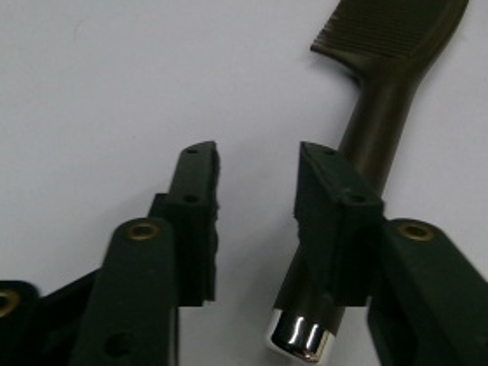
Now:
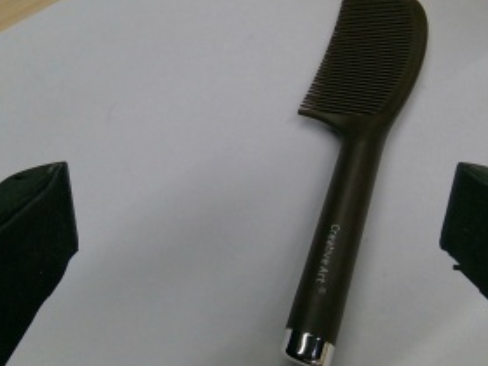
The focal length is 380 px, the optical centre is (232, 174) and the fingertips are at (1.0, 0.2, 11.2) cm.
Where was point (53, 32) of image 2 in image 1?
out of view
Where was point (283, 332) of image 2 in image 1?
[269, 312]
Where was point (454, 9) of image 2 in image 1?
out of view
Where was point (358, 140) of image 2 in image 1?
[383, 85]
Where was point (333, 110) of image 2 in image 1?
[354, 50]
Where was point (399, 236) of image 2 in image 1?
[423, 205]
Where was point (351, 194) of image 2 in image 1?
[371, 148]
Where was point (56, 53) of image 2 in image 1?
out of view
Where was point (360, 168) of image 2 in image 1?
[385, 118]
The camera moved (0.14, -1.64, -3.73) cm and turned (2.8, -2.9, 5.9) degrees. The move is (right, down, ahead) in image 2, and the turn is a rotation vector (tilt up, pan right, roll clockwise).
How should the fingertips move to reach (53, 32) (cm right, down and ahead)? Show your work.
Match in image 1: out of view, so can't triangulate
Depth by eye ~ 27.2 cm
Right of the camera ~ -12.9 cm
Down from the camera ~ -10.3 cm
From the fingertips = (right, down, depth) - fingertips = (-12.9, -10.3, 27.2) - (1.0, 0.2, 11.2) = (-13.9, -10.5, 16.0) cm
Between the fingers? no
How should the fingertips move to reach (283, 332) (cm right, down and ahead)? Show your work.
Match in image 1: (269, 312)
Lens distortion: small
Corrected for the turn = (269, 312) rotated by (-2.8, 2.9, -5.9) degrees = (305, 329)
Shift in x = 305 - 283 = 22 px
Pixels from centre = 305 - 232 = 73 px
Depth = (focal length * move right - pixels from centre * move ahead) / shift = (380 * 0.14 - 73 * (-3.73)) / 22 = (53.2 - (-272.29)) / 22 = 325.49 / 22 = 14.8 cm
Right of the camera = (x - centre x) * depth / focal length = (283 - 232) * 14.8 / 380 = 2.0 cm
Down from the camera = (y - centre y) * depth / focal length = (332 - 174) * 14.8 / 380 = 6.2 cm
From the fingertips = (right, down, depth) - fingertips = (2.0, 6.2, 14.8) - (1.0, 0.2, 11.2) = (1.0, 6.0, 3.6) cm
Between the fingers? no
